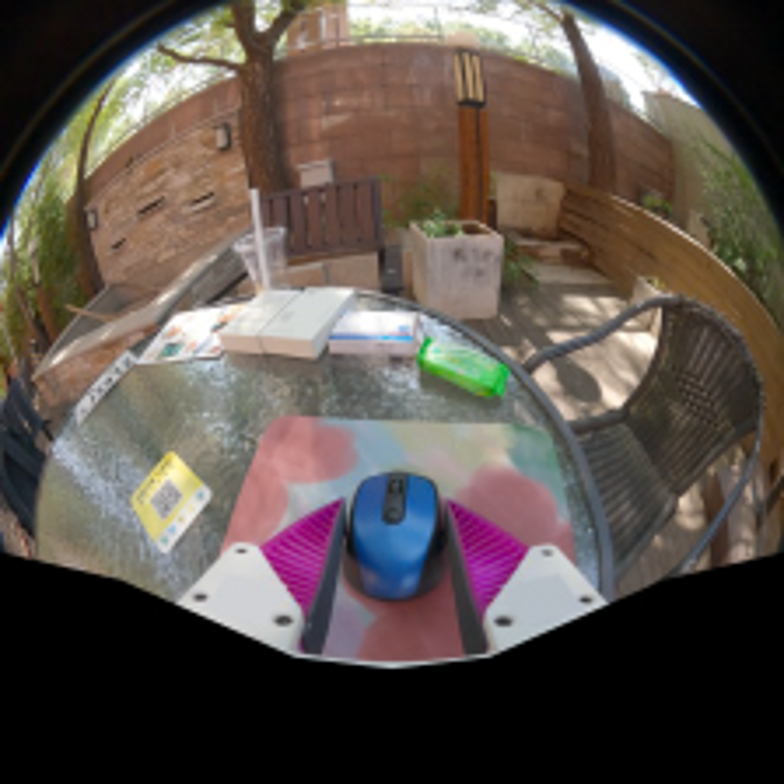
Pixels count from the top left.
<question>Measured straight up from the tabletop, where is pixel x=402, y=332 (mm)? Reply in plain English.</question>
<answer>It's 15 mm up.</answer>
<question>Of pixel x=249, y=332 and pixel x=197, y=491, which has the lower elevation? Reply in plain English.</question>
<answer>It's pixel x=197, y=491.</answer>
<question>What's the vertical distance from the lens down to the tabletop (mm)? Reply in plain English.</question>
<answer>The camera is at 208 mm.</answer>
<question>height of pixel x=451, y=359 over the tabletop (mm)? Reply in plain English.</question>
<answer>It's 18 mm up.</answer>
